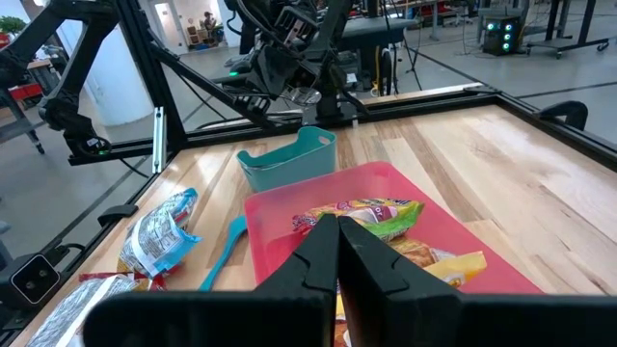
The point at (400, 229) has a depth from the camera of 0.29 m.
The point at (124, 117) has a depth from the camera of 3.74 m.
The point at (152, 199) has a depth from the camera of 0.55 m.
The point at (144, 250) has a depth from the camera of 0.35 m.
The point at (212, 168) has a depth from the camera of 0.63 m.
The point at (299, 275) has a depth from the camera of 0.06 m.
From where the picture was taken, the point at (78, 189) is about 2.80 m away.
